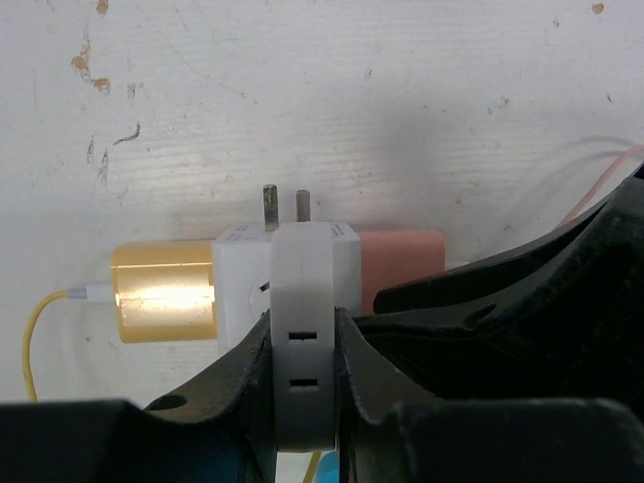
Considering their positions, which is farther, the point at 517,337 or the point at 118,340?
the point at 118,340

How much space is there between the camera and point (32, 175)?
0.211 m

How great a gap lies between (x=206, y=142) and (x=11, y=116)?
9.6 centimetres

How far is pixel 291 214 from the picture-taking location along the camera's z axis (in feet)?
0.717

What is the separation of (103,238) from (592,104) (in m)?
0.271

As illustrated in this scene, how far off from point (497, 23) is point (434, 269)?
135 mm

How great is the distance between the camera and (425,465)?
3.2 centimetres

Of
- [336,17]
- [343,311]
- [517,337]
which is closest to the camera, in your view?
[517,337]

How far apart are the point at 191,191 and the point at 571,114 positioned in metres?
0.207

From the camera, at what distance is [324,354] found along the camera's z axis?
0.104 metres

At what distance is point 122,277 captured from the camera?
16.9cm

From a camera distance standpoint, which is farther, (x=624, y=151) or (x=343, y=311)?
(x=624, y=151)

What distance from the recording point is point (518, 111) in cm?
21.8

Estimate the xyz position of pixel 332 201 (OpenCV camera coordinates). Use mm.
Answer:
(6, -21, 219)

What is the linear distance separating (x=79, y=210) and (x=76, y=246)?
1.9 cm

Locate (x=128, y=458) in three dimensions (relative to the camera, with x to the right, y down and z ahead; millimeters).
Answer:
(-19, 21, 41)

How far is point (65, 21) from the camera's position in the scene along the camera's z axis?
20.4cm

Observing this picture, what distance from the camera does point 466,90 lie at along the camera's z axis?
8.49 inches

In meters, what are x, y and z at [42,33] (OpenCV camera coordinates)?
(-0.136, -0.101, 0.204)

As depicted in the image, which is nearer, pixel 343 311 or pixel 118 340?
pixel 343 311

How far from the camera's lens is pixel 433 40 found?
0.696 ft

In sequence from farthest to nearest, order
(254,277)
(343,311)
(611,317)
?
(254,277) → (343,311) → (611,317)

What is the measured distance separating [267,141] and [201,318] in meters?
0.096
